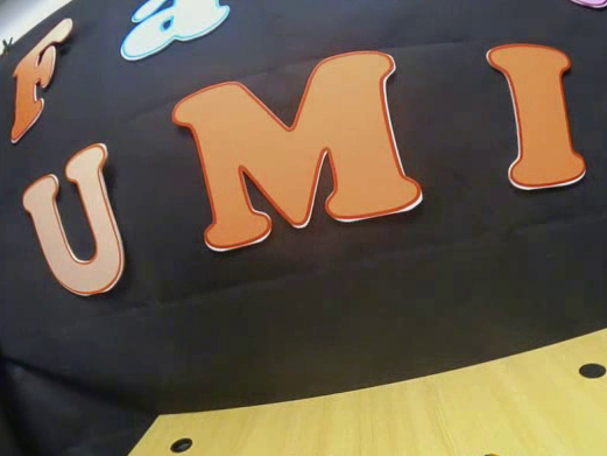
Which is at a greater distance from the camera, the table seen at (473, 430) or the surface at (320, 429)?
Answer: the surface at (320, 429)
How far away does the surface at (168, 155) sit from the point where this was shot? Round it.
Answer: around 62 cm
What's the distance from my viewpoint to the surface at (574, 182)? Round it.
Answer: around 55 cm
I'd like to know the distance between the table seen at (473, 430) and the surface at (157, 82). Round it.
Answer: around 87 cm
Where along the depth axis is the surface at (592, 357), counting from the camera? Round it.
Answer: around 52 cm
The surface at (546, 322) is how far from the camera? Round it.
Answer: around 61 cm
